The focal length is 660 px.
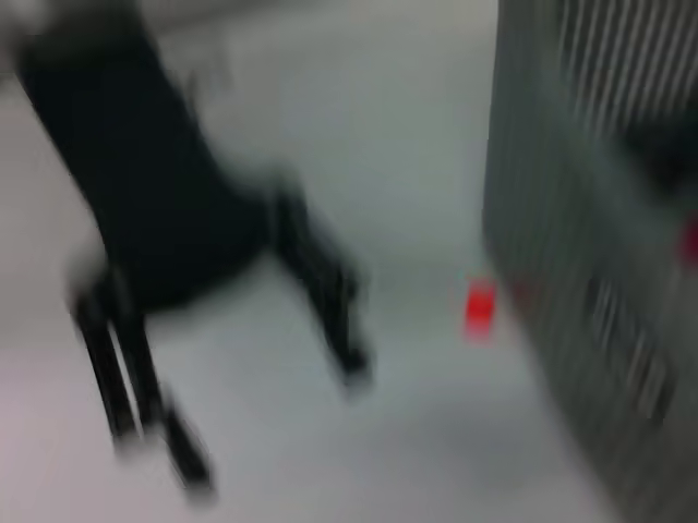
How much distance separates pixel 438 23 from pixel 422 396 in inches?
12.11

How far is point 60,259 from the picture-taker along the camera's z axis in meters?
0.425

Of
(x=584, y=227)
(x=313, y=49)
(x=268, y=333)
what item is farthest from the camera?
(x=313, y=49)

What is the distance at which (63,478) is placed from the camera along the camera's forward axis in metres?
0.349

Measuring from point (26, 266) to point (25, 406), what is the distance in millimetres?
98

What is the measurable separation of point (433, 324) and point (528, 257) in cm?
8.0

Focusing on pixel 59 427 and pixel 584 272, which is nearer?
pixel 584 272

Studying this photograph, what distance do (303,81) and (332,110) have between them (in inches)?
1.53

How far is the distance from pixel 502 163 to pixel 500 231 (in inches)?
1.72

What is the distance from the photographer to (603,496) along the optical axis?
0.318 meters

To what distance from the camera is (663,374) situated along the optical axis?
232 mm

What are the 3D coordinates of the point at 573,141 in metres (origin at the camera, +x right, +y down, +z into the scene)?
(0.077, -0.044, 0.235)

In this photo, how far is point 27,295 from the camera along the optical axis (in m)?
0.412

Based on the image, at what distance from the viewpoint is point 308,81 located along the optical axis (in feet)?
1.630

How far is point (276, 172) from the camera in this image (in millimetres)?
451

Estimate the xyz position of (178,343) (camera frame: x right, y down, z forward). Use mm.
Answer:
(-103, 46, 386)

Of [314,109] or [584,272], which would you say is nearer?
[584,272]

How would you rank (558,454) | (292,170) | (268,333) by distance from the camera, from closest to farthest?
(558,454) < (268,333) < (292,170)

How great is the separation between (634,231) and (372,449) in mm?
187

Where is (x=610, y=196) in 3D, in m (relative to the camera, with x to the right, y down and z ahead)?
(0.085, -0.023, 0.222)

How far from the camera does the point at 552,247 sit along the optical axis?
11.47 inches

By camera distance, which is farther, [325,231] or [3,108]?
[3,108]

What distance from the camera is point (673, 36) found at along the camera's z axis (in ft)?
1.267
